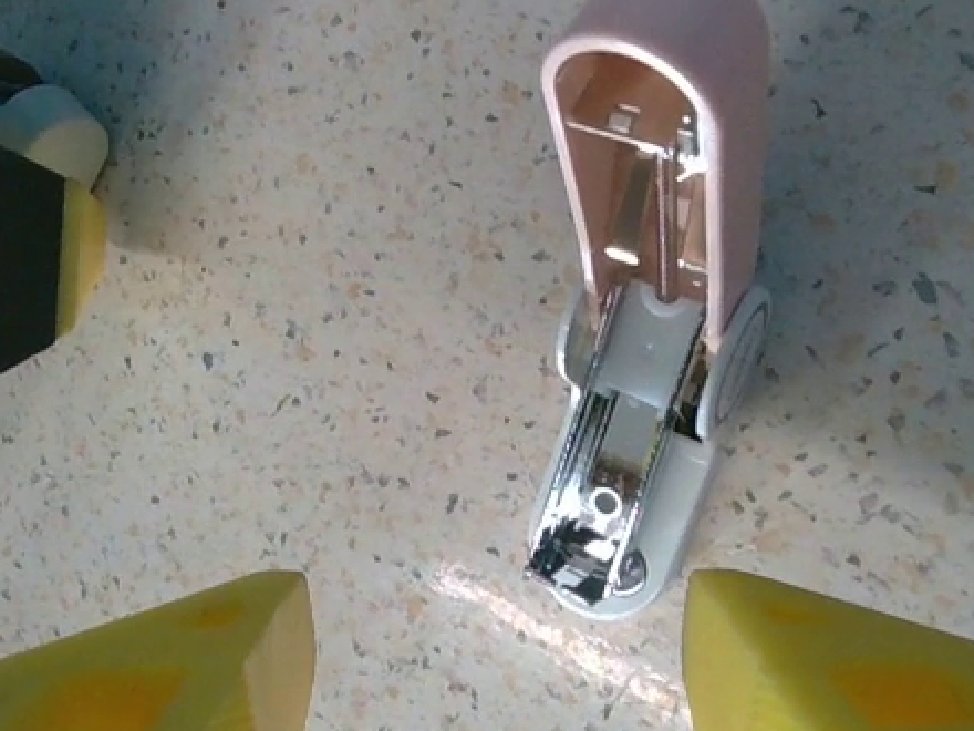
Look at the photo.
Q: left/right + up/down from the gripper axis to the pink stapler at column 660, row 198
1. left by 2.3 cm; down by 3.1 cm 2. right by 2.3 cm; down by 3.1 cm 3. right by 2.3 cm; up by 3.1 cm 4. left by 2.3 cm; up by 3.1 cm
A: 3.
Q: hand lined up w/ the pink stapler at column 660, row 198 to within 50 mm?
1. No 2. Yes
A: 2.
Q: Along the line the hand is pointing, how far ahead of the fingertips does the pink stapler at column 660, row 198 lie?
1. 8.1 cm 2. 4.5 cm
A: 2.
